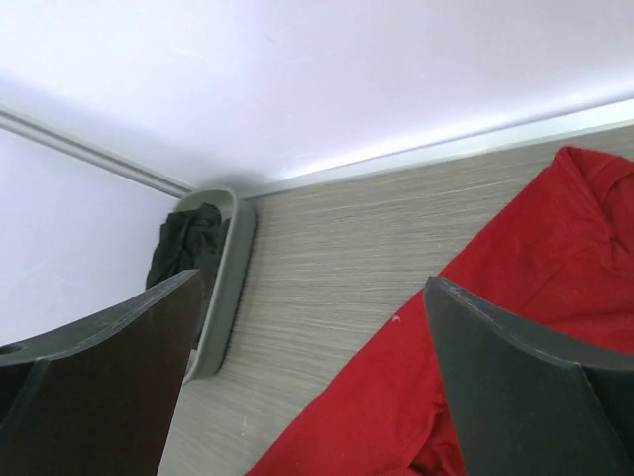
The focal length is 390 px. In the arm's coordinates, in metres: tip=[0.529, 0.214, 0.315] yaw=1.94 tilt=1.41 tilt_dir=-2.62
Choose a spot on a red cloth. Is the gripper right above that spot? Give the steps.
Red cloth: pixel (551, 260)
Spot straight below the gripper: (530, 369)
Gap right in the picture ≈ 0.039 m
Gap up in the picture ≈ 0.090 m
Picture right, in the arm's axes = (cos(yaw), sin(yaw)) = (cos(1.94), sin(1.94)) = (-0.361, 0.933)
Picture up, in the arm's axes = (-sin(yaw), cos(yaw)) = (-0.933, -0.361)
Move = gap right × picture right + gap up × picture up = 0.039 × (-0.361, 0.933) + 0.090 × (-0.933, -0.361) = (-0.098, 0.004) m
New position = tip + move = (0.529, 0.214) + (-0.098, 0.004) = (0.431, 0.218) m
Length of the move = √((-0.098)² + 0.004²) = 0.098 m
Lined up (within 0.02 m)? 0.098 ≥ 0.02, so no
